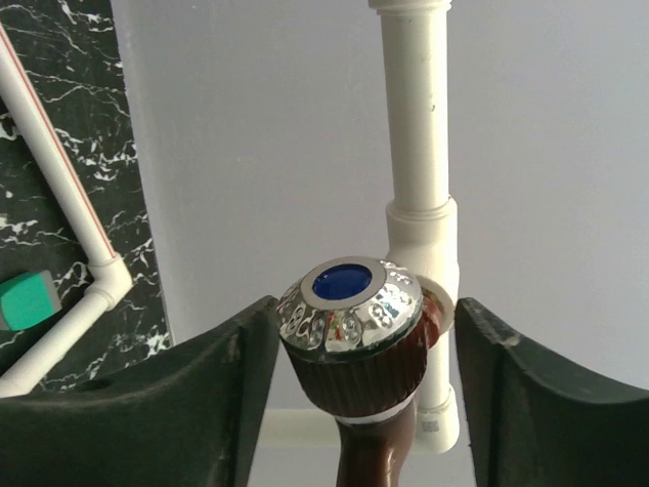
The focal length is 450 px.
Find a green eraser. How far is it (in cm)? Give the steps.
Position in the image: (22, 301)
Edges: (13, 278), (31, 326)
Size in the image = √((31 − 13)² + (326 − 278)²) = 51 px
True size ≈ 4.5 cm
Depth = focal length × true size / size in the image = 450 × 4.5 / 51 = 39.7 cm
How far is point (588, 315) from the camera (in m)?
0.611
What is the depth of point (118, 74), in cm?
54.9
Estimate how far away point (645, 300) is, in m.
0.597
